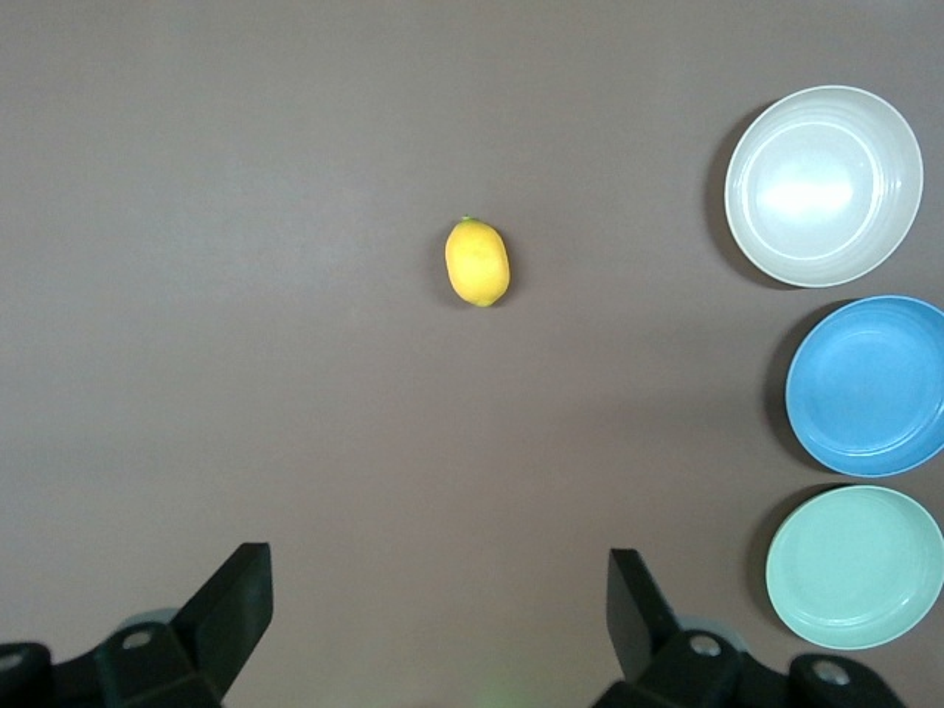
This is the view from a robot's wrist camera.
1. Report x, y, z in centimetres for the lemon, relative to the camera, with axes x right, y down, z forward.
(0.0, -9.8, 55.5)
